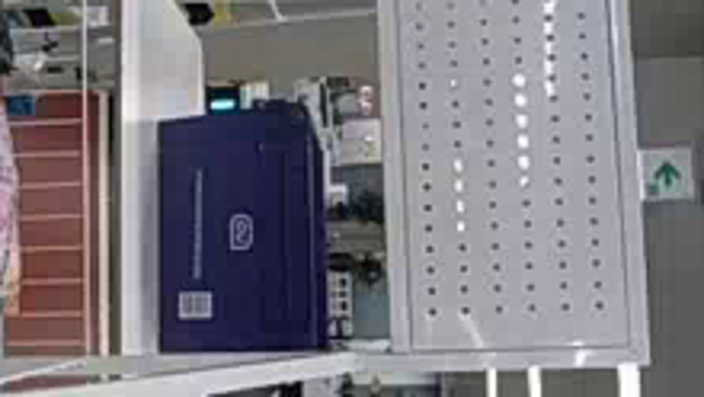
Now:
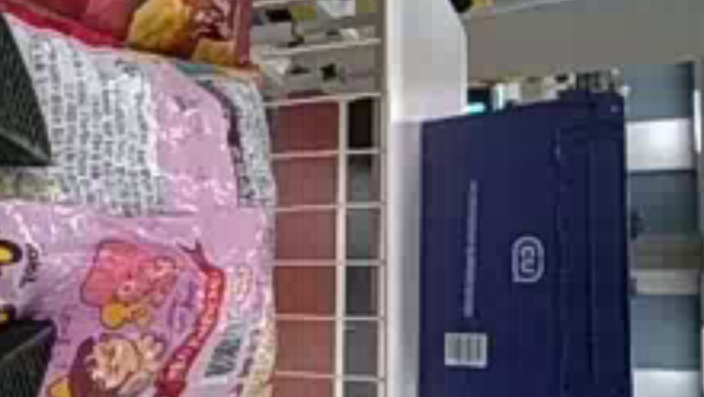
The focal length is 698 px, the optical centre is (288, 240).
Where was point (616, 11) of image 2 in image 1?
[329, 31]
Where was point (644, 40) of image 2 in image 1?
[353, 55]
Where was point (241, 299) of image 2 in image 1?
out of view
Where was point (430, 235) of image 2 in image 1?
[166, 215]
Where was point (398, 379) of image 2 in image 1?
[141, 331]
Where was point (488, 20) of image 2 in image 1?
[227, 32]
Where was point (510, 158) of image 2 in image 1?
[226, 153]
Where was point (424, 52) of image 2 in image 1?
[159, 64]
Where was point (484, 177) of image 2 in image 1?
[207, 168]
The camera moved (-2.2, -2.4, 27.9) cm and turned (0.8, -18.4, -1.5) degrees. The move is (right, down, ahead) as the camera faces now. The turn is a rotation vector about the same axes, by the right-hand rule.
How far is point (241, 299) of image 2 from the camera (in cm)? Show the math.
Same point in image 1: out of view, so can't triangulate
Depth by eye ≈ 25.4 cm
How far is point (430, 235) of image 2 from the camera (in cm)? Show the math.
Same point in image 1: (166, 215)
Lens distortion: small
Corrected for the turn = (166, 215) rotated by (-0.8, 18.4, 1.5) degrees = (393, 225)
Shift in x = 393 - 430 = -37 px
Pixels from centre = 393 - 288 = 105 px
Depth = (focal length · move right - pixels from centre · move ahead) / shift = (698 · (-2.2) - 105 · 27.9) / (-37) = (-1535.6 - 2929.5) / (-37) = -4465.1 / (-37) = 120.7 cm
